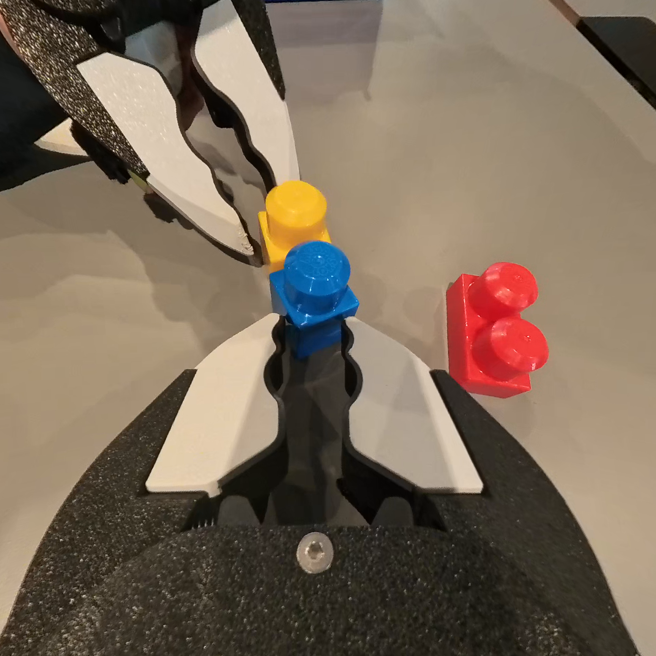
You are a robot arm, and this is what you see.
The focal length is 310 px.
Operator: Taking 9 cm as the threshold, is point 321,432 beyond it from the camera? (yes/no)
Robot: Yes
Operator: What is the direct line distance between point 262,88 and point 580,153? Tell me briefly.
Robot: Between point 262,88 and point 580,153, the distance is 27.3 cm.
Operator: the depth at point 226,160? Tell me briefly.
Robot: The image puts point 226,160 at a depth of 22.2 cm.
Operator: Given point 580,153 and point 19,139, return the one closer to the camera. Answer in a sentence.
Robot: Of point 19,139 and point 580,153, the one nearer the lens is point 19,139.
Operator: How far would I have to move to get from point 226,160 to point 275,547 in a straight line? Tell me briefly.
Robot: As the crow flies, point 226,160 to point 275,547 is 24.2 cm.
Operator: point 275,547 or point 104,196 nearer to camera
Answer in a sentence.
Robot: Between point 275,547 and point 104,196, the lens is nearest to point 275,547.
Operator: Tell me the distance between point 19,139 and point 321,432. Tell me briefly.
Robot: The distance of point 19,139 from point 321,432 is about 24.5 cm.
